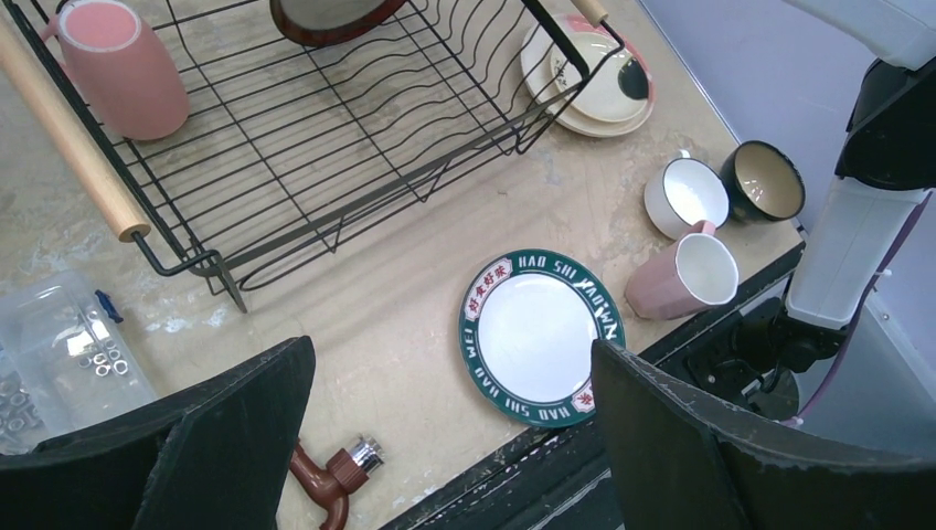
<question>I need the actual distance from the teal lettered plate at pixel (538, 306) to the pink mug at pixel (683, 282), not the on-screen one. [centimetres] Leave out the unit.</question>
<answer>16.6</answer>
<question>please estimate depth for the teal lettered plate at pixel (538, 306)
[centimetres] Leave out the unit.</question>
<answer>55.6</answer>
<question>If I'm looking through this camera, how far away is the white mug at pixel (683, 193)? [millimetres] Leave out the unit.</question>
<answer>629</answer>
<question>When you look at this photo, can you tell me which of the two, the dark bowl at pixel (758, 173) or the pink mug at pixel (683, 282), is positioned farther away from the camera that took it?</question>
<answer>dark bowl</answer>
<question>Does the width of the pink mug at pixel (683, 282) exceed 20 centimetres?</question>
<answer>Nope</answer>
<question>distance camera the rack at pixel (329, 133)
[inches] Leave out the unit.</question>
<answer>22.0</answer>
